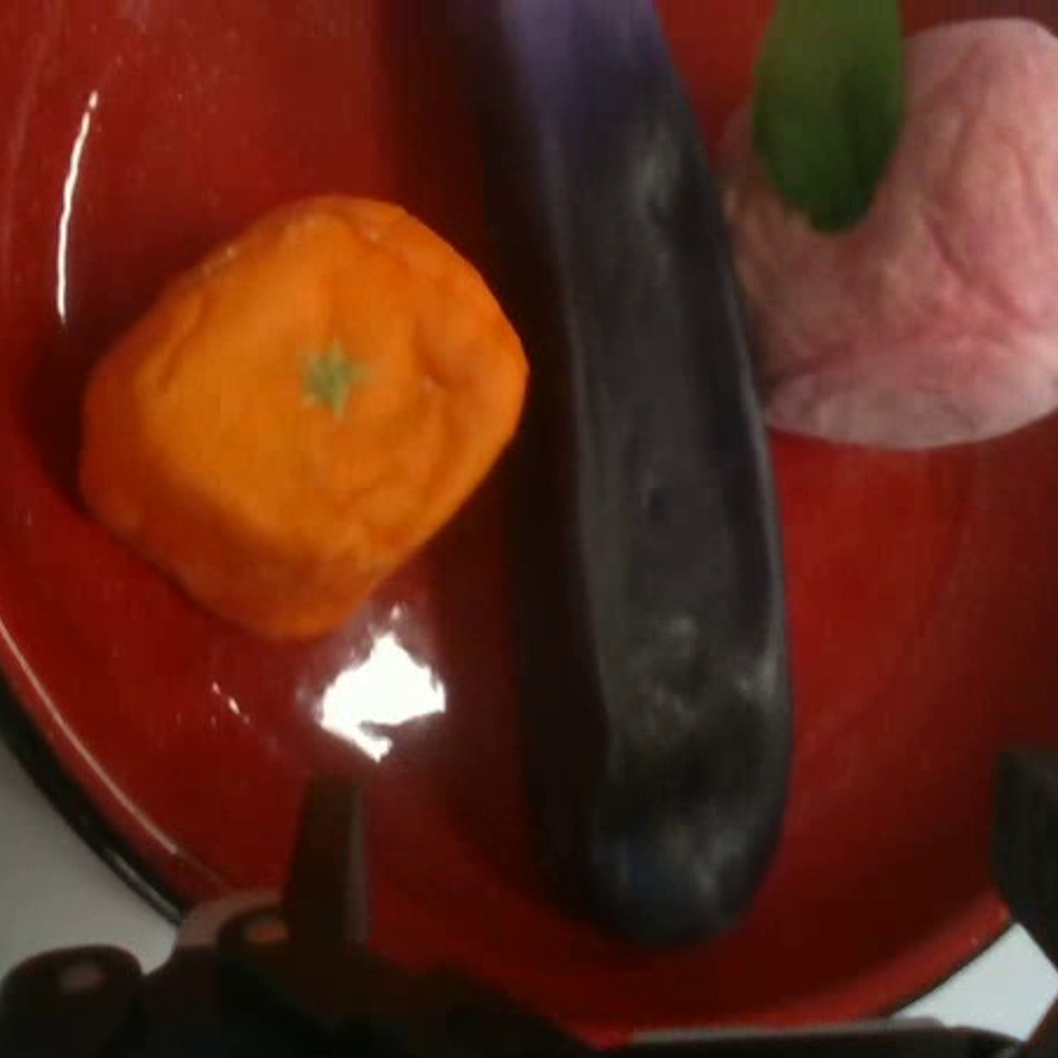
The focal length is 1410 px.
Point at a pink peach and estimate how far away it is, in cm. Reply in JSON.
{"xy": [984, 259], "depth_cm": 21.6}
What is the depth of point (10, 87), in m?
0.211
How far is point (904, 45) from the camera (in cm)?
22.9
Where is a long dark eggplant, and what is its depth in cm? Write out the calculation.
Position in the image: (655, 540)
Opposite edges: (520, 478), (764, 446)
Span in the image = √((764 − 520)² + (478 − 446)²) = 246 px
Real span ≈ 3.9 cm
Distance from the camera = focal length × real span ÷ span in the image = 1410 × 3.9 ÷ 246 = 22.4 cm
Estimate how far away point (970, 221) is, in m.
0.216
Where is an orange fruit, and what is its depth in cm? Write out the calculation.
Position in the image: (303, 411)
Opposite edges: (156, 566), (453, 249)
Span in the image = √((453 − 156)² + (566 − 249)²) = 434 px
Real span ≈ 6.3 cm
Distance from the camera = focal length × real span ÷ span in the image = 1410 × 6.3 ÷ 434 = 20.5 cm
